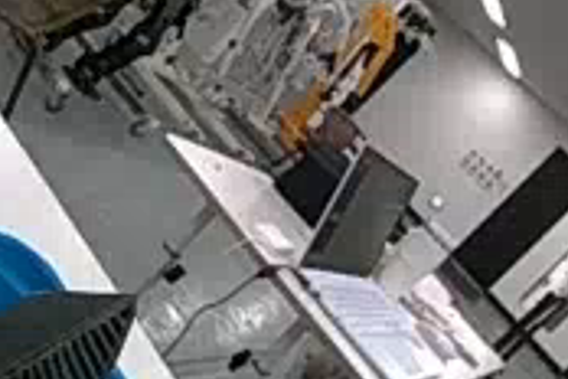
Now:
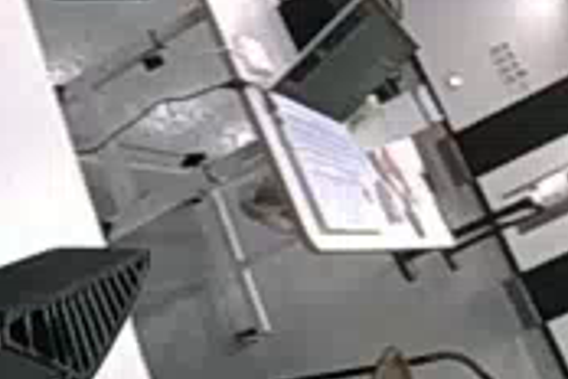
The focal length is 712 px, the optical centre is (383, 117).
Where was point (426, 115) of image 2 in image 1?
[443, 245]
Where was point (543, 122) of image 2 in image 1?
[535, 214]
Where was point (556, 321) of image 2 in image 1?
out of view
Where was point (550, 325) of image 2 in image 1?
out of view
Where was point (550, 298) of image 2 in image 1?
out of view
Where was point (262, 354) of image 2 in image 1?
out of view
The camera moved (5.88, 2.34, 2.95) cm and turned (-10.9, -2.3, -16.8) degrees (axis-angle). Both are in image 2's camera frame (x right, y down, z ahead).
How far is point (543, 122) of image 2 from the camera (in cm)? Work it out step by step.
Match in image 1: (535, 214)
Lens distortion: small
Without the rotation = (535, 214) rotated by (10.9, 2.3, 16.8) degrees = (548, 124)
Parallax in x = 548 - 543 = 5 px, too small to triangulate
Estimated depth ≈ 842.6 cm
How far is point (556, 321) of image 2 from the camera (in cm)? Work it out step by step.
Match in image 1: out of view, so can't triangulate
Estimated depth ≈ 856.7 cm
